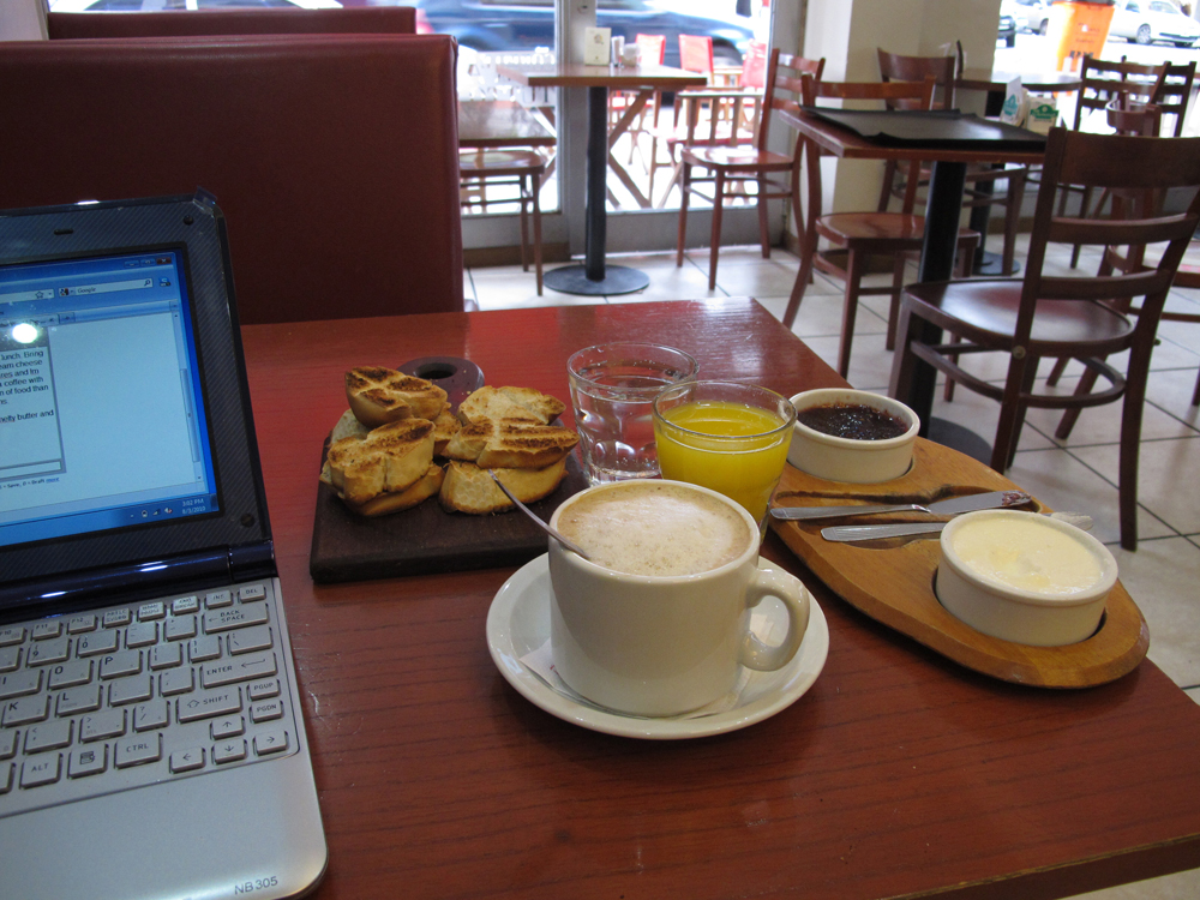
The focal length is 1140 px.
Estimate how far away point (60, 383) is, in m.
0.537
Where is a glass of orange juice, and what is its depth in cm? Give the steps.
Pixel: (725, 439)
Opposite edges: (654, 403), (783, 468)
Apparent size = sqrt((783 - 654)^2 + (468 - 403)^2) = 144 px
Actual size ≈ 7.8 cm
Distance from the camera = focal length * actual size / apparent size = 1140 * 7.8 / 144 = 61.8 cm
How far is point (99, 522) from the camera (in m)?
0.545
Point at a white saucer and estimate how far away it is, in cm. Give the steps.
Pixel: (533, 630)
Opposite edges: (487, 642), (807, 690)
Apparent size = sqrt((807 - 487)^2 + (690 - 642)^2) = 324 px
Actual size ≈ 15.0 cm
Distance from the camera = focal length * actual size / apparent size = 1140 * 15.0 / 324 = 52.8 cm
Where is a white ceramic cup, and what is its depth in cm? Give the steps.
Pixel: (665, 624)
Opposite edges: (552, 629), (807, 617)
Apparent size = sqrt((807 - 552)^2 + (629 - 617)^2) = 255 px
Actual size ≈ 11.0 cm
Distance from the camera = focal length * actual size / apparent size = 1140 * 11.0 / 255 = 49.2 cm
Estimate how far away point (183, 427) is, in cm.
55.4
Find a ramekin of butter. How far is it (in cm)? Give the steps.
Pixel: (1024, 577)
Opposite edges: (942, 556), (1105, 597)
Apparent size = sqrt((1105 - 942)^2 + (597 - 556)^2) = 168 px
Actual size ≈ 8.2 cm
Distance from the camera = focal length * actual size / apparent size = 1140 * 8.2 / 168 = 55.6 cm
